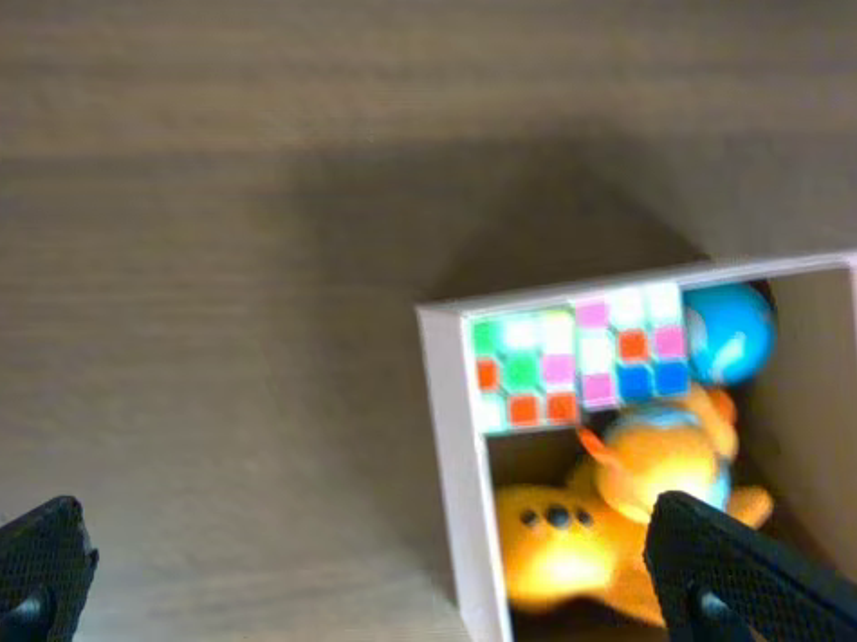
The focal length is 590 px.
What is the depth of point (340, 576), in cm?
34.2
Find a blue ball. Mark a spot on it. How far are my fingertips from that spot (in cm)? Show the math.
Where the fingertips would meet: at (369, 525), depth ≈ 9.5 cm
Blue ball: at (727, 309), depth ≈ 29.2 cm
Ahead = object depth - fingertip depth = 29.2 - 9.5 = 19.7 cm
Right of the fingertips ≈ 17.8 cm
Down from the fingertips ≈ -3.8 cm
Distance = sqrt(ahead^2 + right^2 + down^2) = sqrt(19.7^2 + 17.8^2 + (-3.8)^2) = 26.8 cm
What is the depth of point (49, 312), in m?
0.321
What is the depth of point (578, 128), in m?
0.340
